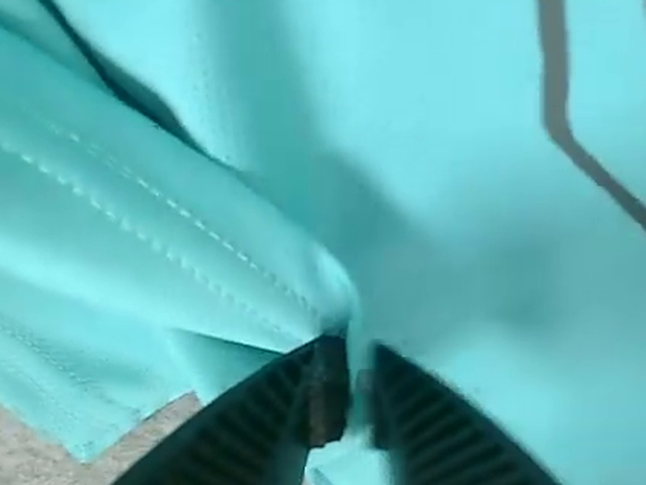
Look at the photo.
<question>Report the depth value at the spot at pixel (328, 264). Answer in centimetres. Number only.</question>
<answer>13.4</answer>
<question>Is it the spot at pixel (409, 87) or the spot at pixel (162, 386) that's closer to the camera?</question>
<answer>spot at pixel (409, 87)</answer>
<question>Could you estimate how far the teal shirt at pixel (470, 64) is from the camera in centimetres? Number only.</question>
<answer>11.0</answer>
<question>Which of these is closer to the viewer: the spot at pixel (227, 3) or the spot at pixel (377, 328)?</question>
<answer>spot at pixel (227, 3)</answer>
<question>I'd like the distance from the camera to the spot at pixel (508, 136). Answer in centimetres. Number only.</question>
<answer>11.5</answer>
